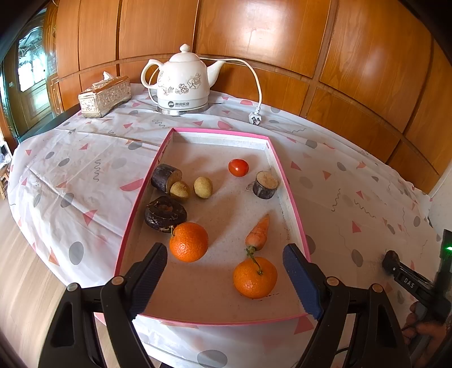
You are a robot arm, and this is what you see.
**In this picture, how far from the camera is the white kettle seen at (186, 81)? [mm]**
350 millimeters

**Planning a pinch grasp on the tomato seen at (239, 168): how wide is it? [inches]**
1.2 inches

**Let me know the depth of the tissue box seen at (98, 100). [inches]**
14.2 inches

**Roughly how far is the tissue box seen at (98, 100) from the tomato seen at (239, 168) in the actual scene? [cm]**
49.1 centimeters

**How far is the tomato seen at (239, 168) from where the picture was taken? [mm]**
254 millimeters

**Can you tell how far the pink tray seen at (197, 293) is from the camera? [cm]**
15.1 centimeters

